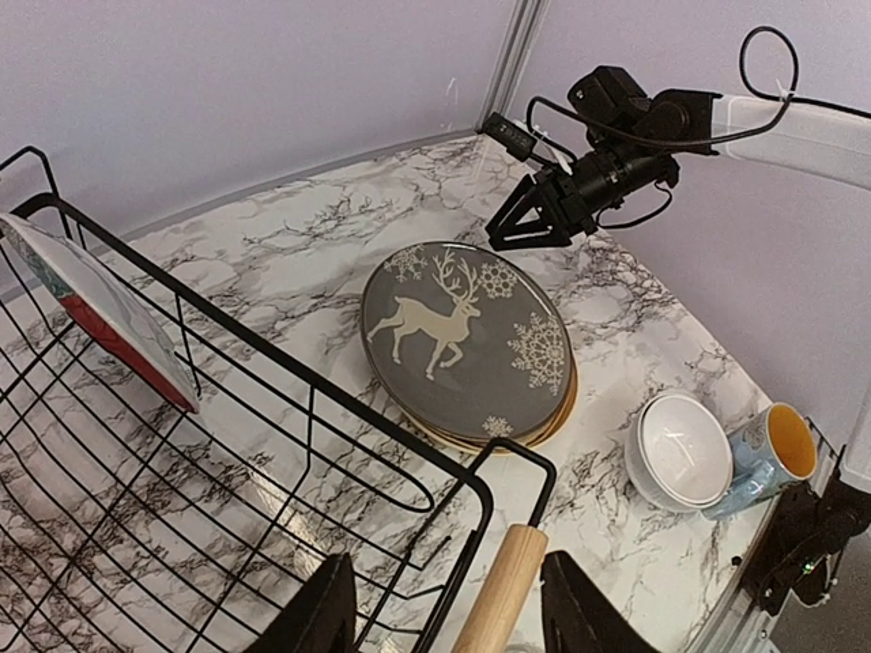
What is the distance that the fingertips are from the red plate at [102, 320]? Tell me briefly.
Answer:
22.0 centimeters, roughly.
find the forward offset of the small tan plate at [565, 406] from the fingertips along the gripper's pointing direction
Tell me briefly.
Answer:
Something like 29.5 centimeters.
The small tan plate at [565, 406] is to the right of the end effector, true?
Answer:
Yes
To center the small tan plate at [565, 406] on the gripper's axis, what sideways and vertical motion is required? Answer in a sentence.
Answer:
Move 11.2 centimeters right and 14.4 centimeters down.
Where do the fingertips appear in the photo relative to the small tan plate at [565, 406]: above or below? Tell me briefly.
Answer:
In the photo, the fingertips are below the small tan plate at [565, 406].
